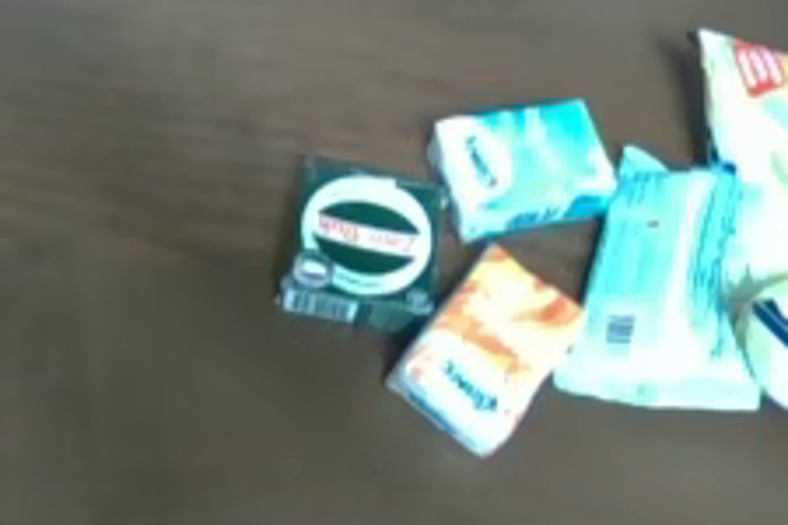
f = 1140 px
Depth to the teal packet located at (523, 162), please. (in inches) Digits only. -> 19.5
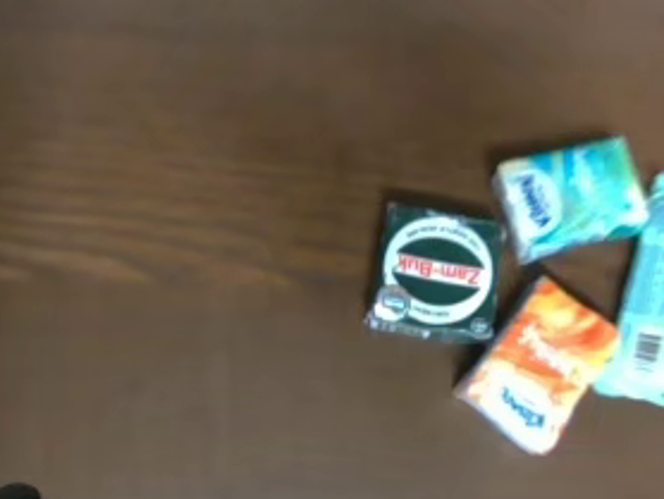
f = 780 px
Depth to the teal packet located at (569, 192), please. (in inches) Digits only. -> 15.9
